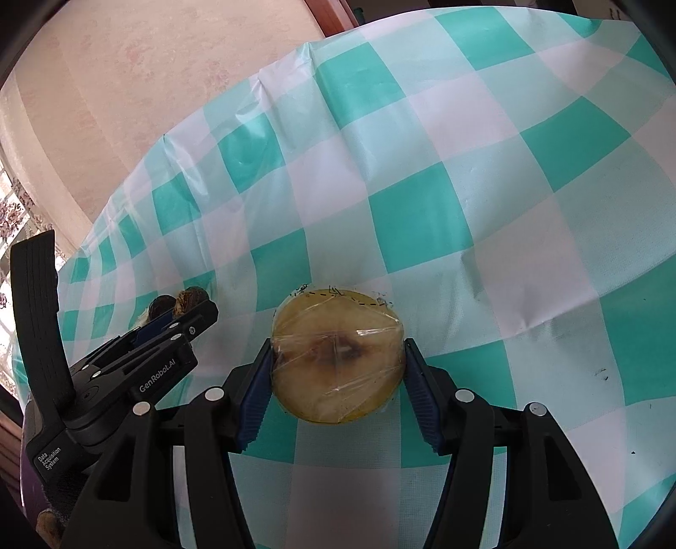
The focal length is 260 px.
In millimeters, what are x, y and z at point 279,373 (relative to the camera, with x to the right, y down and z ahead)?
(-25, 39, 103)

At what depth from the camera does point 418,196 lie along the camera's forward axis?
0.151 metres

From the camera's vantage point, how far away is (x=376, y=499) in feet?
0.284

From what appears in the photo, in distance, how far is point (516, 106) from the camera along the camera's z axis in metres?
0.109

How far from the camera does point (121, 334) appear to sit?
257 mm

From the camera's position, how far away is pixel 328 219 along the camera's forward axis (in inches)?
7.45

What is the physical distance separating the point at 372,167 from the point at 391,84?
0.214 ft

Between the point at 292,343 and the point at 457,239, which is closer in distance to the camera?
the point at 292,343

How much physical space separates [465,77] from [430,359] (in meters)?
0.182

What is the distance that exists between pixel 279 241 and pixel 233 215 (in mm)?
61

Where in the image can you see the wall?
(126, 105)

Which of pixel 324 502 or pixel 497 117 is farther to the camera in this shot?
pixel 497 117

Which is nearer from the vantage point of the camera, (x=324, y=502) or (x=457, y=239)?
(x=324, y=502)

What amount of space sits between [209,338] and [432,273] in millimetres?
192

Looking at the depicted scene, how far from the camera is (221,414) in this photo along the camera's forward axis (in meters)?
0.067

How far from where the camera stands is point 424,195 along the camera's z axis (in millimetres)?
149

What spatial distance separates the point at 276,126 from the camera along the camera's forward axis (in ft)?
0.611

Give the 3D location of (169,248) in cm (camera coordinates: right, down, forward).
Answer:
(-19.7, -3.7, 25.3)
